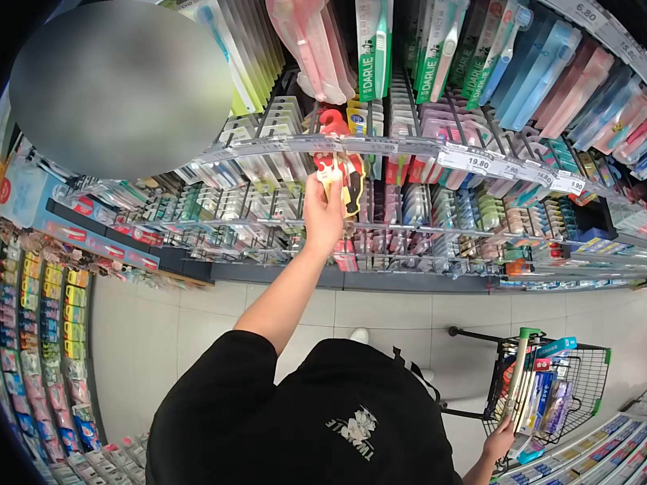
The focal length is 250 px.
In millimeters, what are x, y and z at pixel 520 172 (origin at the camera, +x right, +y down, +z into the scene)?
(294, -111, 277)

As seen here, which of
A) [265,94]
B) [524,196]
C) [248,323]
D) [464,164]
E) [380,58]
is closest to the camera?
[380,58]

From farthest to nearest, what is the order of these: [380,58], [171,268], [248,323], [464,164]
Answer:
[171,268], [248,323], [464,164], [380,58]

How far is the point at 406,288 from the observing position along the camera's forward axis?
1417 millimetres

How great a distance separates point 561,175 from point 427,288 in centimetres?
123.5

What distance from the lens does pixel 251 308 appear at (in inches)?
16.07

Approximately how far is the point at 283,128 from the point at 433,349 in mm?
1476

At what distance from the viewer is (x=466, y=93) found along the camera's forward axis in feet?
0.916

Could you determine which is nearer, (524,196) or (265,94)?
(265,94)

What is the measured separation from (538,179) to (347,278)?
120.1cm

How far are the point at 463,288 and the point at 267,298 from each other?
4.406ft

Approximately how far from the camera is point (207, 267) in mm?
1508

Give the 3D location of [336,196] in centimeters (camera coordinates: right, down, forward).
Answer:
(2.3, -8.1, 43.5)

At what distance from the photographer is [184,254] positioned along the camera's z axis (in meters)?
1.281

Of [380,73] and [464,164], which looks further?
[464,164]

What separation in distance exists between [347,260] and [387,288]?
551 mm

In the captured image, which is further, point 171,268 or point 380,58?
point 171,268

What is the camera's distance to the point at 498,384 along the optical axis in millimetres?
797

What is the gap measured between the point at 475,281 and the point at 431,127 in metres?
1.263

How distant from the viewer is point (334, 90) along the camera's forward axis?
0.302 meters

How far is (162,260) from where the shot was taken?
3.781 feet

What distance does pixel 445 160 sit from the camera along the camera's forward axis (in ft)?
0.977

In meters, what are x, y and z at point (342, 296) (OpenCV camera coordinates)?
(0.116, 0.339, 1.520)
